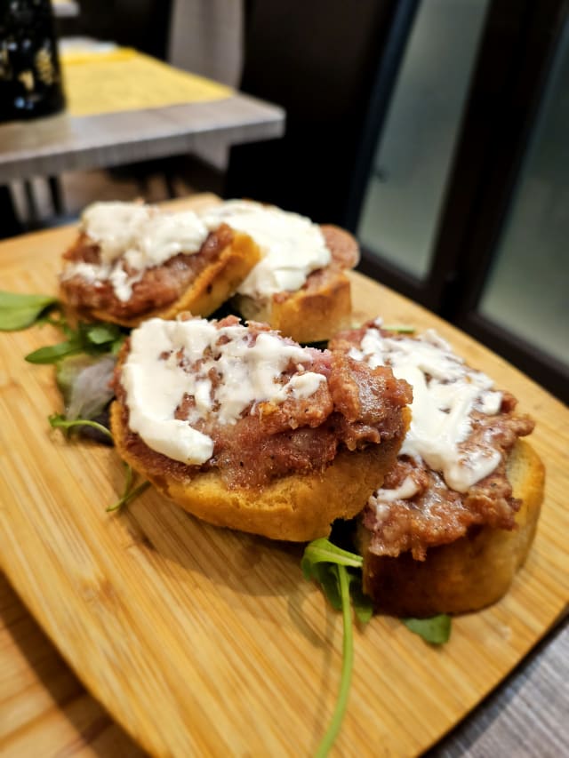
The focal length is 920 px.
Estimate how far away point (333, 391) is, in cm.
23.8
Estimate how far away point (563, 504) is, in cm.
26.9
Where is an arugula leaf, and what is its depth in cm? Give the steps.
Position in the image: (340, 596)
Opposite edges: (327, 753), (334, 545)
Size in the image = sqrt((334 - 327)**2 + (753 - 545)**2) = 208 px
Physical size ~ 5.3 cm
Distance from the camera = focal length * physical size / size in the image = 920 * 5.3 / 208 = 23.4 cm
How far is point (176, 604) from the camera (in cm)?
23.4
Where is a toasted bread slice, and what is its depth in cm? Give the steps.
Position in the image: (255, 426)
Opposite edges: (114, 383), (394, 460)
Size in the image = sqrt((394 - 114)**2 + (460 - 383)**2) = 290 px
Physical size ~ 7.7 cm
Distance from the camera = focal length * physical size / size in the image = 920 * 7.7 / 290 = 24.4 cm
